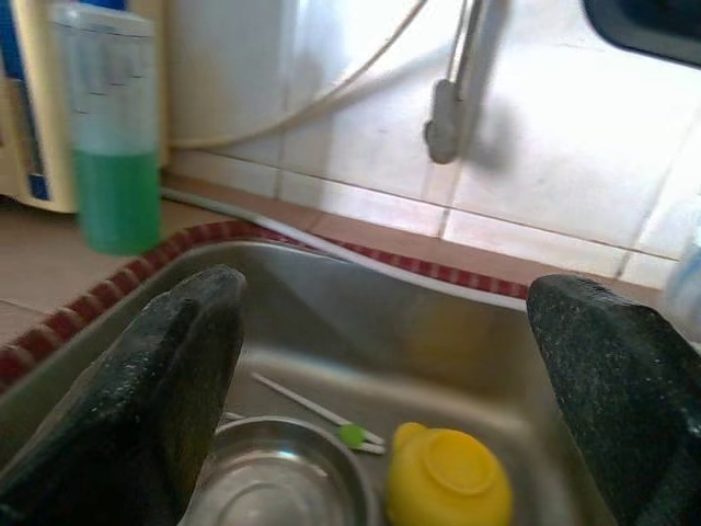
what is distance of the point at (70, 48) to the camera roughly 276 mm
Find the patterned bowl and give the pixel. no patterned bowl in this image
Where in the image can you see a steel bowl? (278, 483)
